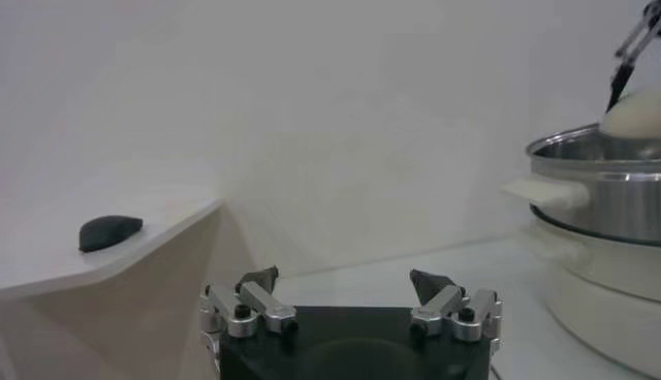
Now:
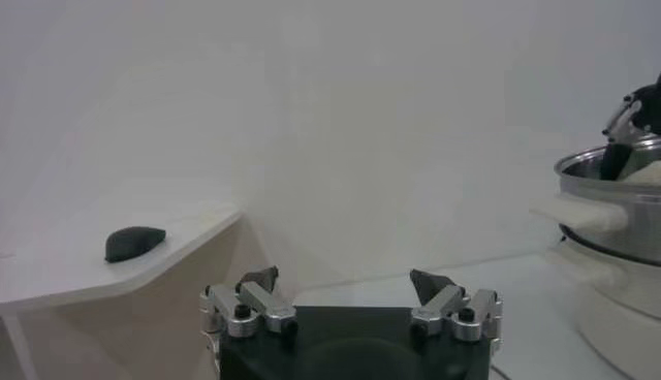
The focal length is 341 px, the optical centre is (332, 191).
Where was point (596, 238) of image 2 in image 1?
[561, 215]
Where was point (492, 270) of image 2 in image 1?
[468, 252]
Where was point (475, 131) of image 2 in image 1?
[452, 117]
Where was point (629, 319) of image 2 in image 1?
[591, 292]
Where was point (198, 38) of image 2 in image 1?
[172, 22]
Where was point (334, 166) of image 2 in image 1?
[313, 153]
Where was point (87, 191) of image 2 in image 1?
[59, 181]
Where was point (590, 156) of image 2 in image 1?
[559, 139]
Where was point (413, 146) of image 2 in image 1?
[392, 131]
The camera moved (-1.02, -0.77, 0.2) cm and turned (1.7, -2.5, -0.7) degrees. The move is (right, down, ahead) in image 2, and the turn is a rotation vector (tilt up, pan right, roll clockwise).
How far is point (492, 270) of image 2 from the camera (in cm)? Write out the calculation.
Same point in image 1: (468, 252)
Lens distortion: small
Corrected for the turn = (468, 252) rotated by (-1.7, 2.5, 0.7) degrees = (486, 266)
Parallax in x = 486 - 492 = -6 px, too small to triangulate
Depth by eye ≈ 64.2 cm
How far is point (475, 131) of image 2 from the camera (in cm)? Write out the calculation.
Same point in image 1: (452, 117)
Lens distortion: small
Corrected for the turn = (452, 117) rotated by (-1.7, 2.5, 0.7) degrees = (469, 128)
Parallax in x = 469 - 475 = -6 px, too small to triangulate
Depth by eye ≈ 63.1 cm
